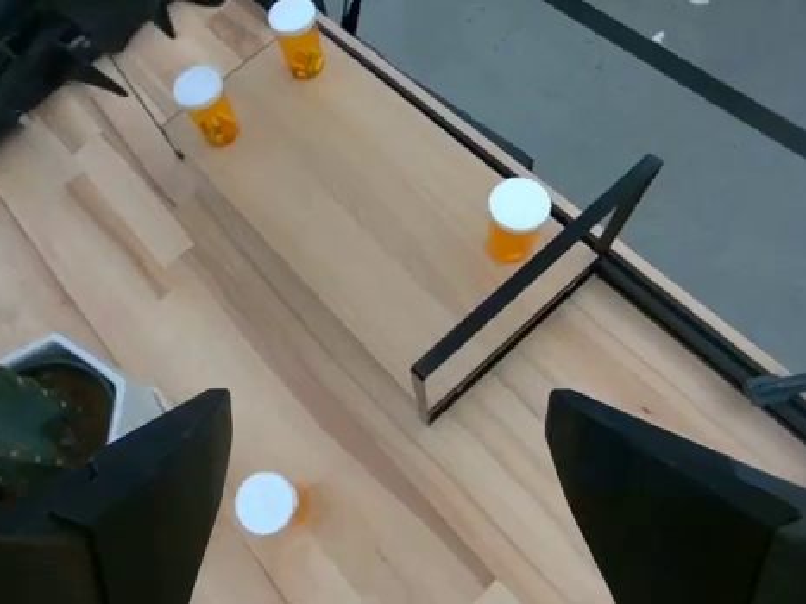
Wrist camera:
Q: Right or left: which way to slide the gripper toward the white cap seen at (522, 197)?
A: Right!
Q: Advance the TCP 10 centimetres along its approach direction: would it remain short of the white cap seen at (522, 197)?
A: Yes
